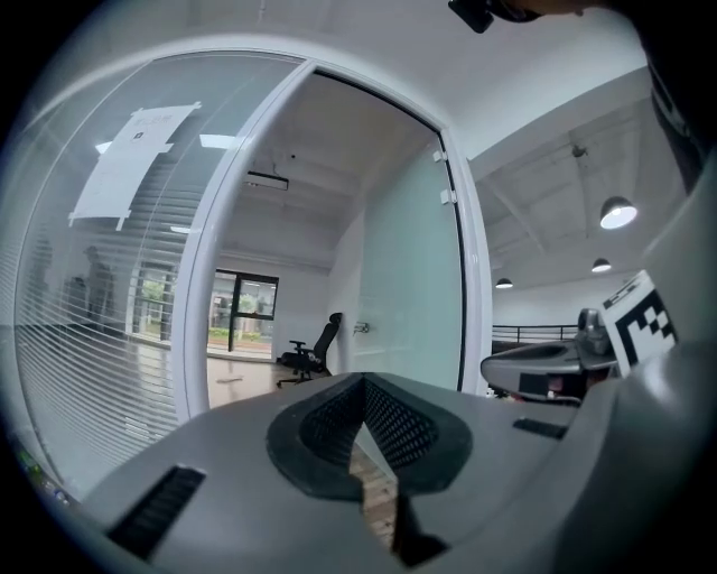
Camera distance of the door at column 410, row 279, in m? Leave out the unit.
0.964

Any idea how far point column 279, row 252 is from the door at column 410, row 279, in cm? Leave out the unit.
300.2

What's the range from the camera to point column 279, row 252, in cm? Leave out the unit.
317.4

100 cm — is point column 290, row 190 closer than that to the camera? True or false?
False.

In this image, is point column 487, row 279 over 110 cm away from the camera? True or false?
False.

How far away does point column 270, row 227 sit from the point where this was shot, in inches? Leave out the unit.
124.4

